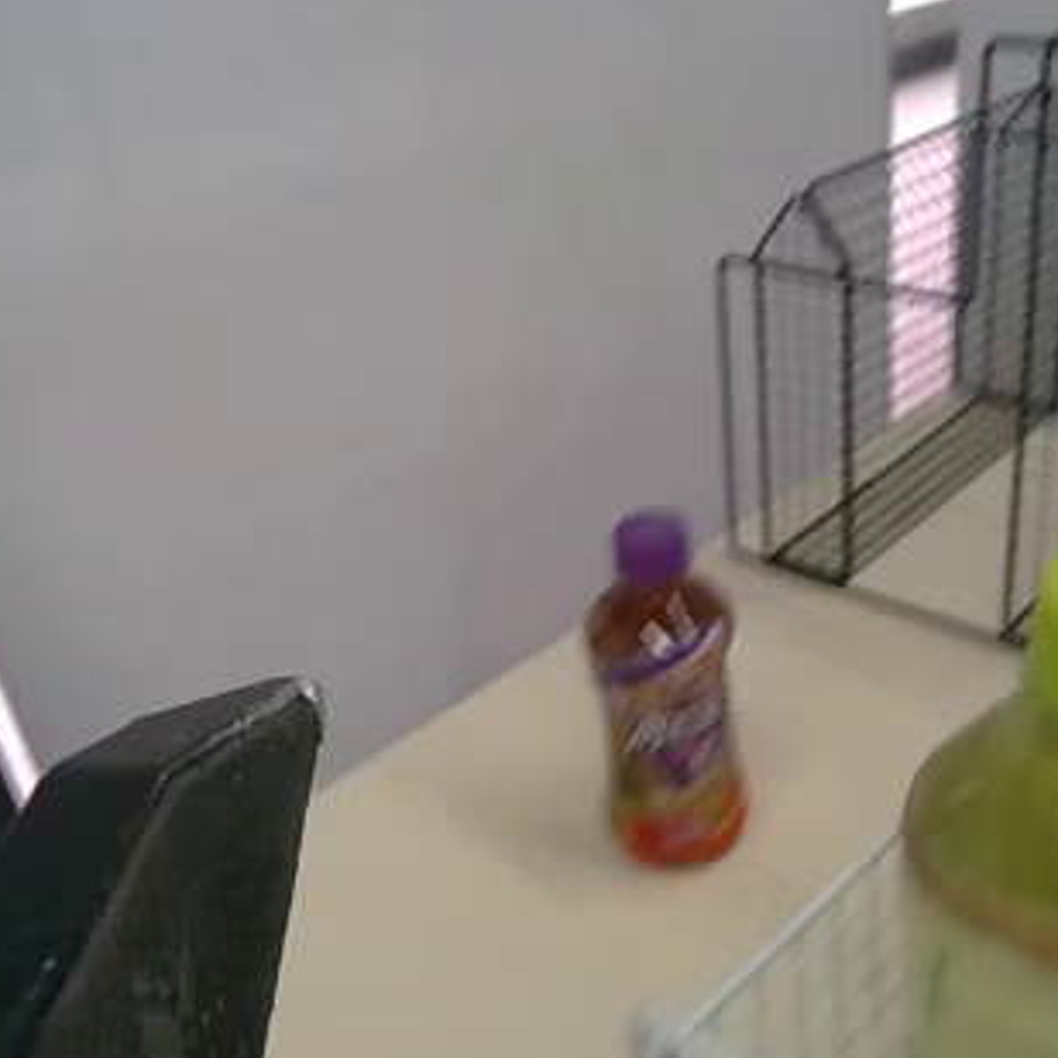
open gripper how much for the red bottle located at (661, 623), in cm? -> Just about 4.8 cm.
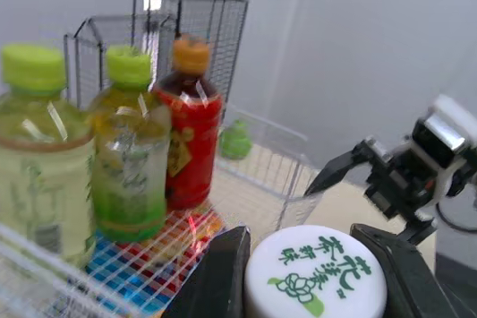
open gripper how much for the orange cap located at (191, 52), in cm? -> Just about 2.8 cm.
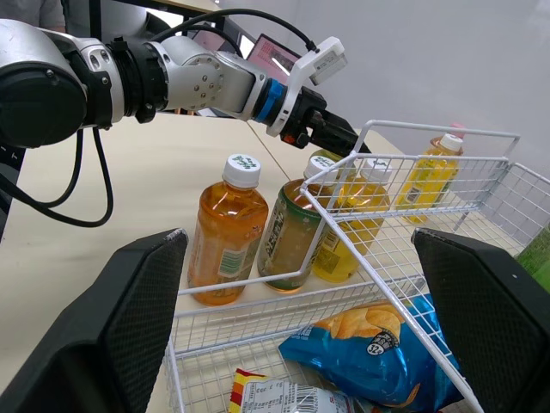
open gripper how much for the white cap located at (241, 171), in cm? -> Just about 2.9 cm.
